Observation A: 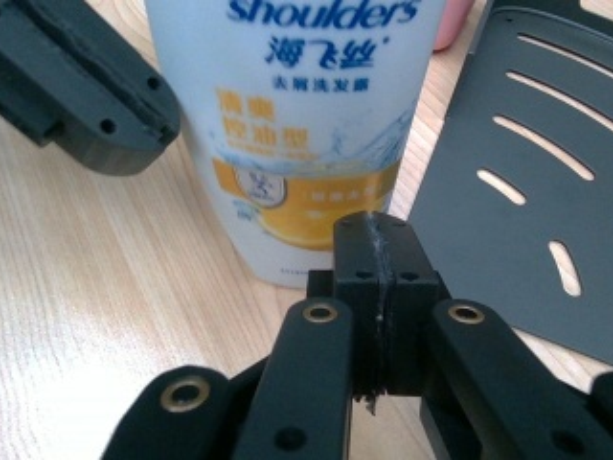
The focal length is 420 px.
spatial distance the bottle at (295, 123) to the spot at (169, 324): 95 mm.
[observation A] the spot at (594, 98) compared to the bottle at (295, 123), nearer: The bottle at (295, 123).
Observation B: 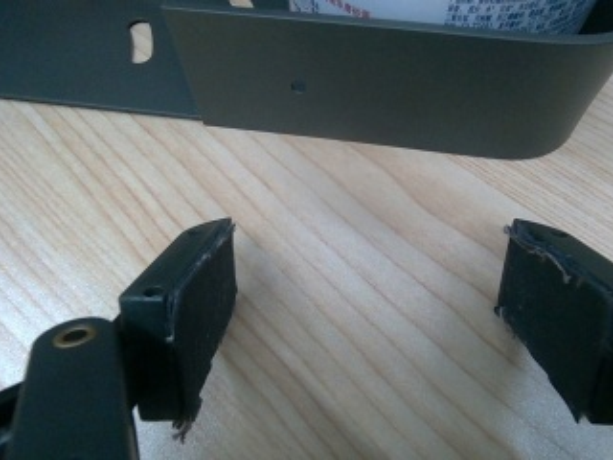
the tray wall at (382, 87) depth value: 111 mm.
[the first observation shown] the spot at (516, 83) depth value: 225 mm.
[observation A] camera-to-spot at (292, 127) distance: 96 mm.
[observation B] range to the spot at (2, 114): 144 mm.
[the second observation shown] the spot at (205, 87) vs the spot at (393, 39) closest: The spot at (393, 39).
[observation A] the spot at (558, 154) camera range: 197 mm.
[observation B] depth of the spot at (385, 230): 115 mm.
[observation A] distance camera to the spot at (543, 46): 244 mm.
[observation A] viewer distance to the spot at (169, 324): 154 mm.
